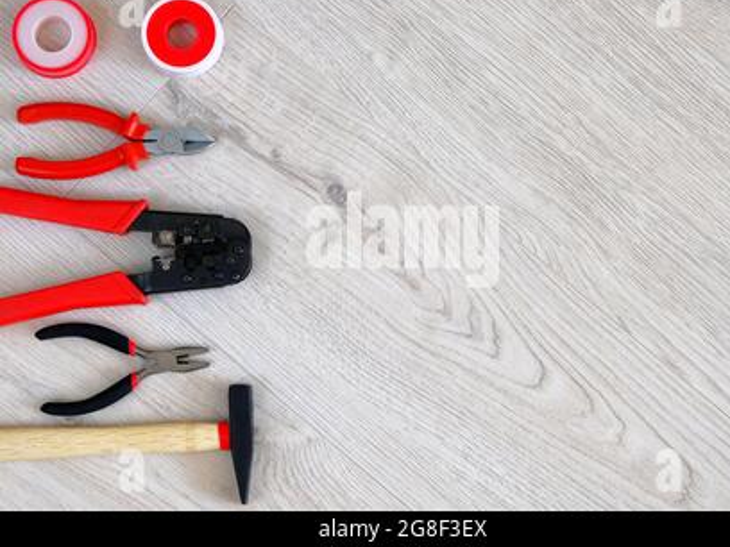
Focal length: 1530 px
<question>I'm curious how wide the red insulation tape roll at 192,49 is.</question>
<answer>About 6.2cm across.</answer>
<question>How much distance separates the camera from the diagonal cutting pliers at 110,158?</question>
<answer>Close to 119.6cm.</answer>
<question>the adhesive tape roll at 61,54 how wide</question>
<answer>Approximately 6.3cm.</answer>
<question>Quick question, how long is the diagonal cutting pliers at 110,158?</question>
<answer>It measures roughly 15.4cm.</answer>
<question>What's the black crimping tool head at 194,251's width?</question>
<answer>5.9cm, roughly.</answer>
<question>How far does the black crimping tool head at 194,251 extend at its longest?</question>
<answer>9.7cm, roughly.</answer>
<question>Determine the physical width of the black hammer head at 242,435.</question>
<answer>About 1.8cm across.</answer>
